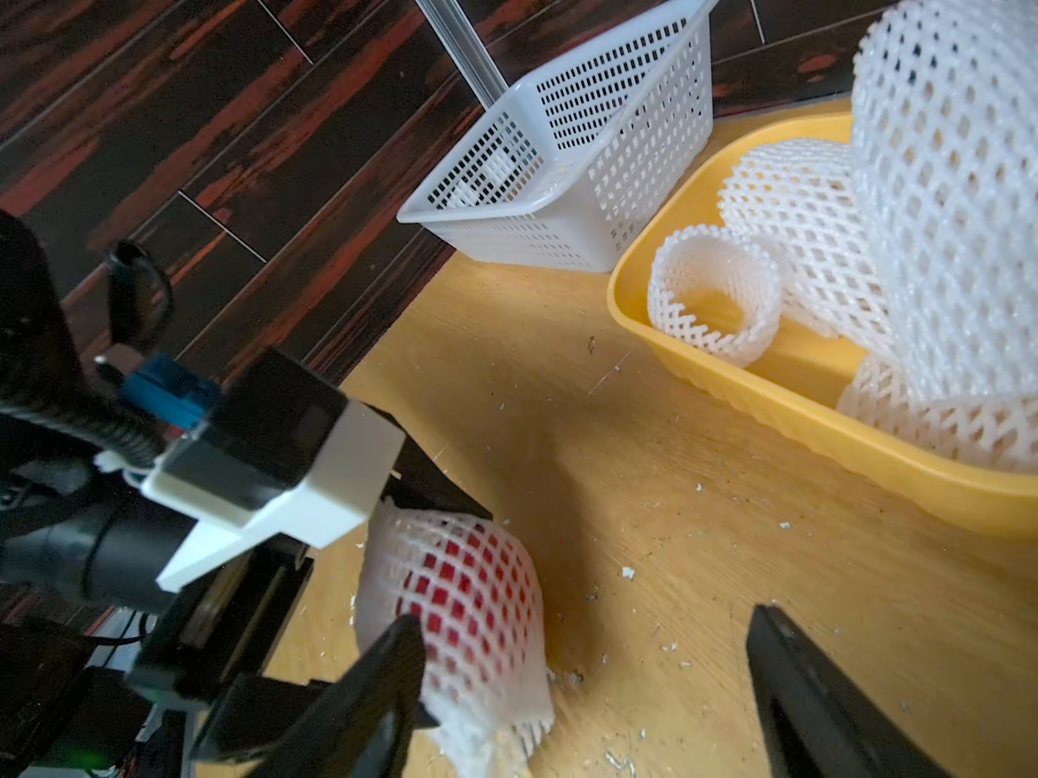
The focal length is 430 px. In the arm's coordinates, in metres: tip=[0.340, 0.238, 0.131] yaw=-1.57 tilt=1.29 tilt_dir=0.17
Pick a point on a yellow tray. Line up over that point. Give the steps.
Yellow tray: pixel (780, 395)
Where the gripper would land: (740, 728)
Offset right in the picture ≈ 0.057 m
Offset up in the picture ≈ 0.092 m
Picture right, in the arm's axes = (cos(yaw), sin(yaw)) = (cos(-1.57), sin(-1.57)) = (0.001, -1.000)
Picture up, in the arm's axes = (-sin(yaw), cos(yaw)) = (1.000, 0.001)
Move = offset right * picture right + offset up * picture up = 0.057 * (0.001, -1.000) + 0.092 * (1.000, 0.001) = (0.092, -0.057) m
New position = tip + move = (0.340, 0.238) + (0.092, -0.057) = (0.432, 0.181) m
Distance to move = sqrt(0.092^2 + (-0.057)^2) = 0.108 m
Already lined up (within 0.02 m)? 0.108 >= 0.02, so no
